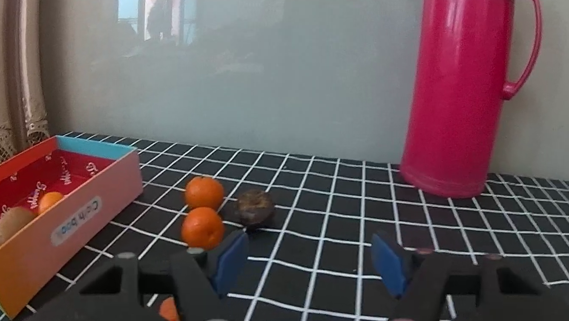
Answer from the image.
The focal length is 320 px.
Prompt: If this photo were flipped horizontally, which side of the dark fruit @ <253, 206> would the tall pink thermos appear on, right or left?
1. left
2. right
Response: 1

Prompt: If the tall pink thermos slid sideways at a constant speed, which way, right or left, would get it out of the photo sooner?
1. left
2. right
Response: 2

